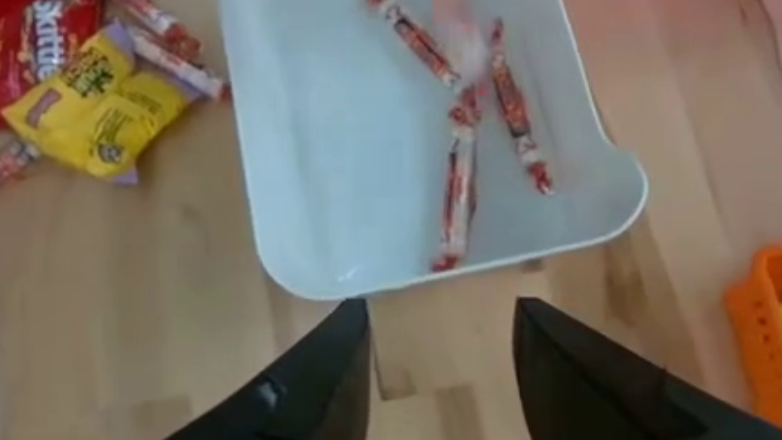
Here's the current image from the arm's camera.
**Question:** What is the camera-frame offset (left/right, up/down, forward/back) of the yellow candy packet at (96, 113) relative to the white bin at (341, 104)? I need it in centimeters. Round it. Positive means right and down and forward.
**Answer:** [-11, 1, -2]

**Question:** Would the gripper, opening to 3 centimetres, be too small for the yellow candy packet? (Y/N)
**Answer:** Y.

